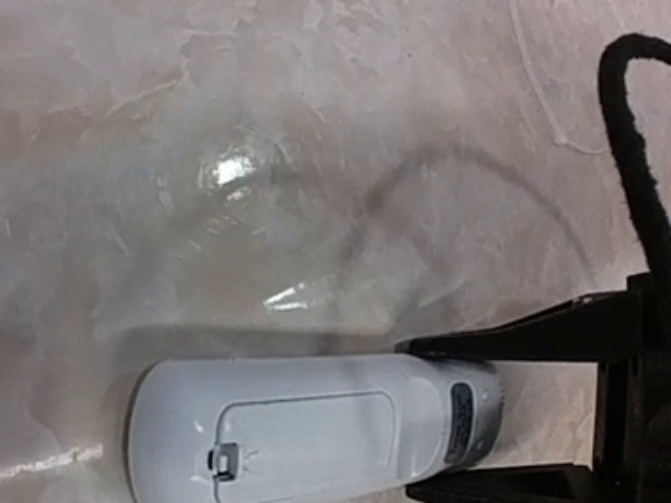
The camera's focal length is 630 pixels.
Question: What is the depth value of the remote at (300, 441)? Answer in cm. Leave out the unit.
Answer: 16.7

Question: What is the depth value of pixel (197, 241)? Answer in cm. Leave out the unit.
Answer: 17.7

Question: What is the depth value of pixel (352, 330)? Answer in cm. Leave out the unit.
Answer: 21.0

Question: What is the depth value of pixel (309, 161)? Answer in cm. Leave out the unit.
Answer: 20.6

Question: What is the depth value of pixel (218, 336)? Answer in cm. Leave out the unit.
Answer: 17.8

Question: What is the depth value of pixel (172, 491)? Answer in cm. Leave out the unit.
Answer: 14.9

